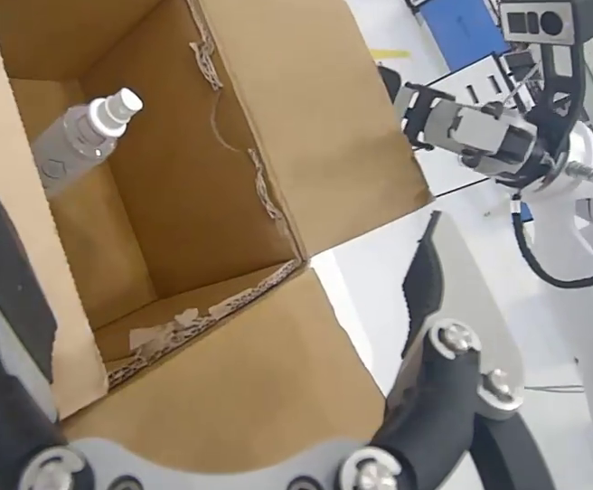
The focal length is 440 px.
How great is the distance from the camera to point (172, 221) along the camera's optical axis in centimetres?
35.7

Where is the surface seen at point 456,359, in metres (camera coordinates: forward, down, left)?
(0.083, 0.020, -0.027)

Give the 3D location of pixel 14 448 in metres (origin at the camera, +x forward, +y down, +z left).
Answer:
(0.060, 0.031, 0.042)

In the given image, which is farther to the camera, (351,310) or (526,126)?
(351,310)

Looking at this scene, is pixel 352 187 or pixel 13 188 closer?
pixel 13 188

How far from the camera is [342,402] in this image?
271 mm

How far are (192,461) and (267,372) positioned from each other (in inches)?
2.56

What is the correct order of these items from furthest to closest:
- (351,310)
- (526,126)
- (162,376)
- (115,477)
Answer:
1. (351,310)
2. (526,126)
3. (162,376)
4. (115,477)

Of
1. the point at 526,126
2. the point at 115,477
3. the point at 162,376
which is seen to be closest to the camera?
the point at 115,477

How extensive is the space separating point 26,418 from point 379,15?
480.2cm

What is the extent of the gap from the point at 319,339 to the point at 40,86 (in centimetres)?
30.6

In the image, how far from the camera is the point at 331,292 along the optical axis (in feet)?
2.274

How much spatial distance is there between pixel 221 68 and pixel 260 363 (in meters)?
0.203

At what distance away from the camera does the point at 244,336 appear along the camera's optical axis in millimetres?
233

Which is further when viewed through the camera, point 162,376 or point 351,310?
point 351,310

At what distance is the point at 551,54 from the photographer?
342 millimetres

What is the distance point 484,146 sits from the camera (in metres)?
0.346

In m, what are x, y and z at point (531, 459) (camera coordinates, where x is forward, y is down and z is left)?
(0.084, 0.036, -0.040)

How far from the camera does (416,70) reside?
4659mm

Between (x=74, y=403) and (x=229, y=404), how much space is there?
0.075 metres

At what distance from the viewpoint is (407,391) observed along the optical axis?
84mm

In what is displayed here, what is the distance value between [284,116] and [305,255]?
10.3 cm

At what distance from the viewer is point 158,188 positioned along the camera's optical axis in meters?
0.354
